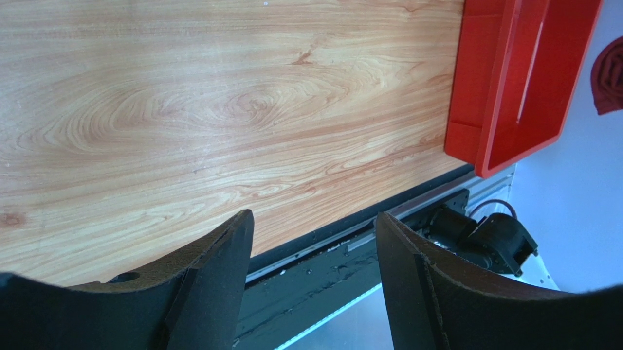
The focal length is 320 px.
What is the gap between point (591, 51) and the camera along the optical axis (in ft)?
1.857

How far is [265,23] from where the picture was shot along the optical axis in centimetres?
27.5

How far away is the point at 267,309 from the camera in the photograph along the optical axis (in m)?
0.389

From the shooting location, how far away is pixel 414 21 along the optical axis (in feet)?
1.251

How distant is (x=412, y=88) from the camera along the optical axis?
0.419 metres

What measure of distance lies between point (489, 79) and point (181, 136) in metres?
0.386

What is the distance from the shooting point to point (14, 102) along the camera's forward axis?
7.77 inches

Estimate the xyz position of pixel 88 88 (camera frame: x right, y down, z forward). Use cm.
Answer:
(-15.8, -6.2, 21.7)

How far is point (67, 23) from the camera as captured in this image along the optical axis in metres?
0.200

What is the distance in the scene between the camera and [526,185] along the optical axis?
704 millimetres

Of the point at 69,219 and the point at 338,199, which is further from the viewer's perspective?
the point at 338,199

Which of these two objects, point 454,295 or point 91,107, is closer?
point 454,295

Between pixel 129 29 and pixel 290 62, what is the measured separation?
0.444 ft

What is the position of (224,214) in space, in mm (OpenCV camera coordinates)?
(-91, 36, 314)

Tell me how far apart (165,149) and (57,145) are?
0.070 m

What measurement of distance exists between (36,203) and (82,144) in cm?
5.1

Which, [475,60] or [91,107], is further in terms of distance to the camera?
[475,60]
